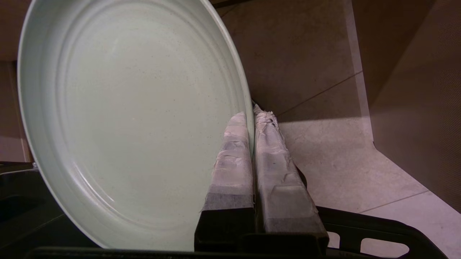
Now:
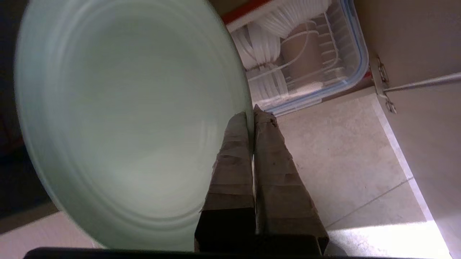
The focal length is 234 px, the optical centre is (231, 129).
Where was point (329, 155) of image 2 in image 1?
[288, 44]
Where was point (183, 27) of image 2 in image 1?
out of view
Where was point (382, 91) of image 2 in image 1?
out of view
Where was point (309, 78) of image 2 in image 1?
out of view
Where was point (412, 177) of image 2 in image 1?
[359, 72]
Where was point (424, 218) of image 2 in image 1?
[360, 114]
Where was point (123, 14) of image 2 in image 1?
out of view
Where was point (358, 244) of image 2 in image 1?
[296, 139]
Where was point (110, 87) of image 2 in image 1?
out of view
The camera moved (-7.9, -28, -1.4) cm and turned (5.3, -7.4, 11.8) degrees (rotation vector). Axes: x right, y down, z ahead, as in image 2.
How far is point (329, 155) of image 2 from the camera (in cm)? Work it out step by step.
Match in image 1: (288, 44)
Lens distortion: small
With the camera's turn undone = (288, 44) rotated by (-5.3, 7.4, -11.8) degrees = (302, 52)
Shift in y = 52 - 155 = -103 px
Pixels from centre = 52 - 129 = -77 px
Depth = (focal length * move down - pixels from centre * move ahead) / shift = (234 * (-28) - (-77) * (-1.4)) / (-103) = (-6552 - 107.8) / (-103) = -6659.8 / (-103) = 64.7 cm
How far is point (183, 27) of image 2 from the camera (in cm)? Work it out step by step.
Match in image 1: out of view, so can't triangulate
Estimated depth ~ 14.4 cm
